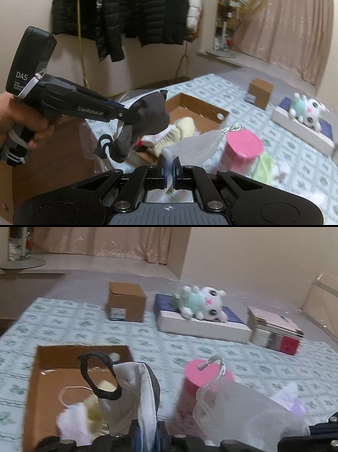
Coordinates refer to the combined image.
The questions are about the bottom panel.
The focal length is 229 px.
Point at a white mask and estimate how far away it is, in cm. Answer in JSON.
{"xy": [73, 418], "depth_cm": 35.9}
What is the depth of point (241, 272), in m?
1.557
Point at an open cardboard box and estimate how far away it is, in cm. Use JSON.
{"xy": [45, 372], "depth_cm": 49.8}
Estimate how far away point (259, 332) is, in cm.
83.7
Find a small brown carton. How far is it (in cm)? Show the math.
Position in the image: (127, 301)
Opposite edges: (107, 300), (145, 303)
Apparent span = √((145 - 107)² + (303 - 300)²) = 38 px
Real span ≈ 13.6 cm
Depth = focal length × real span / apparent span = 229 × 13.6 / 38 = 82.0 cm
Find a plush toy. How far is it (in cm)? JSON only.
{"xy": [202, 301], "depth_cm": 77.0}
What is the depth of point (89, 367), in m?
0.536
